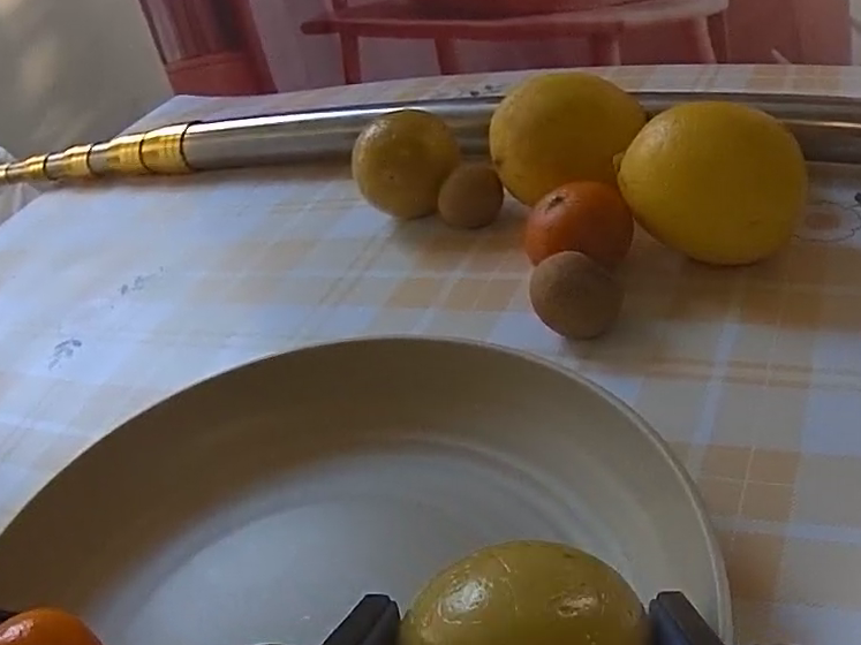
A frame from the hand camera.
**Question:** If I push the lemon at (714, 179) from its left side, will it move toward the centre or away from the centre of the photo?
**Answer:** away from the centre

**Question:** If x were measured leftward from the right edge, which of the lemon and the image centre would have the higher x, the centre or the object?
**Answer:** the centre

